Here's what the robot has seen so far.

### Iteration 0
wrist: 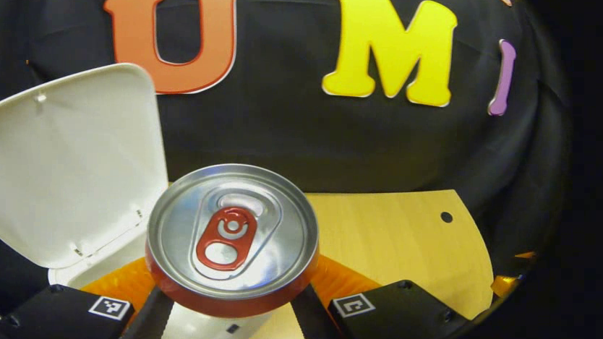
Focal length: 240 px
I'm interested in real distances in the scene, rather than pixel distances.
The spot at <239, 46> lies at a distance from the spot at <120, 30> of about 9.6 inches.

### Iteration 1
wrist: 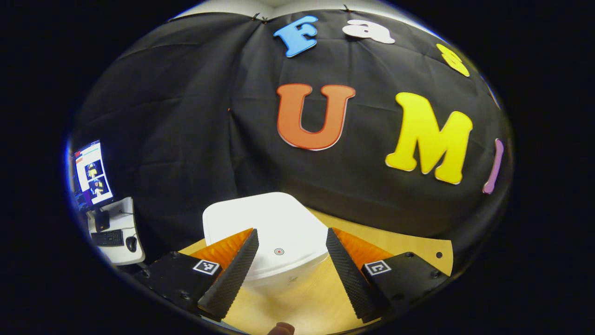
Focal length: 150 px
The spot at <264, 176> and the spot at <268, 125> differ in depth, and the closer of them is the spot at <268, 125>.
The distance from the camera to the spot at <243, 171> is 28.3 inches.
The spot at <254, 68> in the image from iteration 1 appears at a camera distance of 20.9 inches.
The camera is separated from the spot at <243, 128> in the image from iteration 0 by 17.1 inches.
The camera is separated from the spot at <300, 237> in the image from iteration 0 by 3.8 inches.
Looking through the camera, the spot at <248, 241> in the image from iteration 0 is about 3.5 inches away.
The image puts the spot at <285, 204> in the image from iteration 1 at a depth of 10.9 inches.
